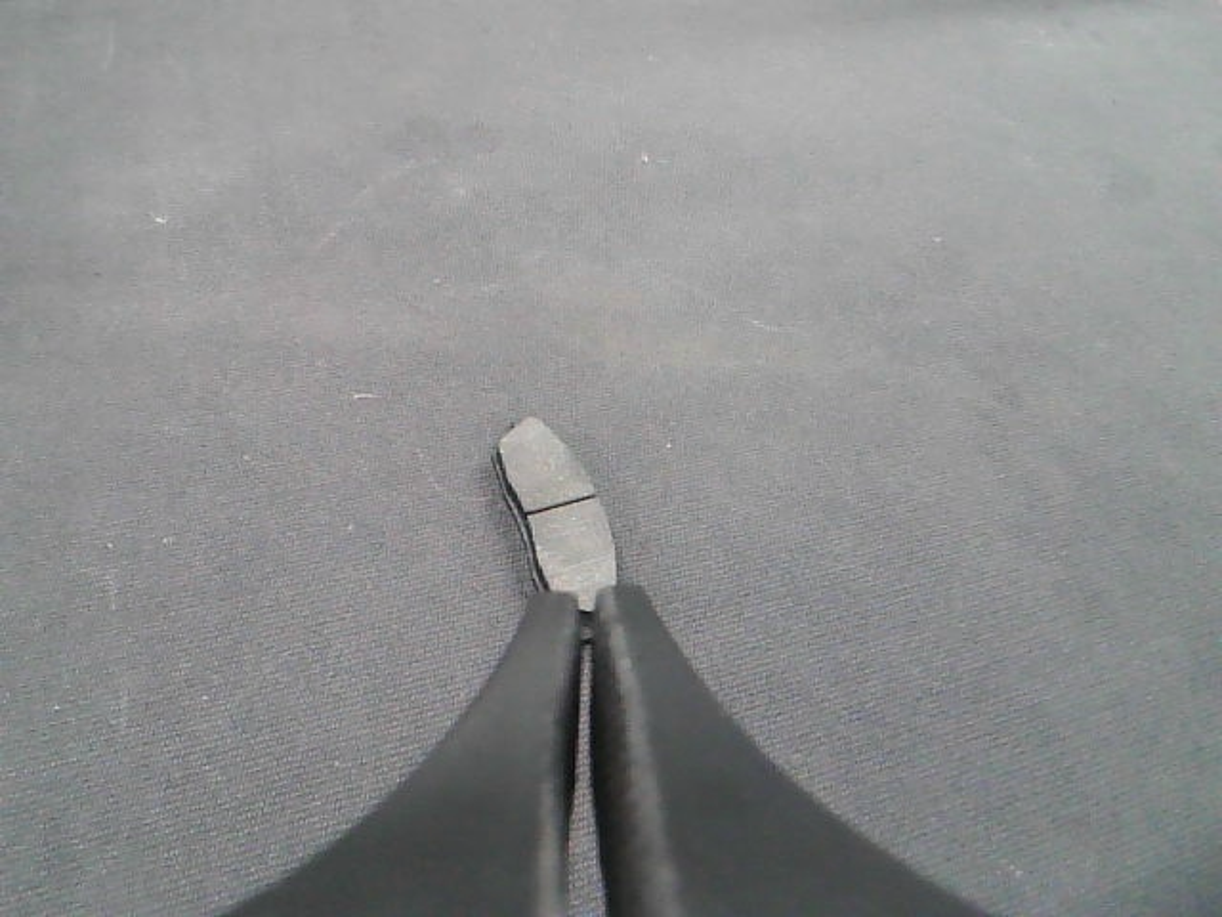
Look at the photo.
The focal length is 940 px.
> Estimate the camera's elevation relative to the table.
33.2 centimetres.
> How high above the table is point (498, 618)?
0.0 centimetres.
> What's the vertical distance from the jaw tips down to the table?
22.2 centimetres.
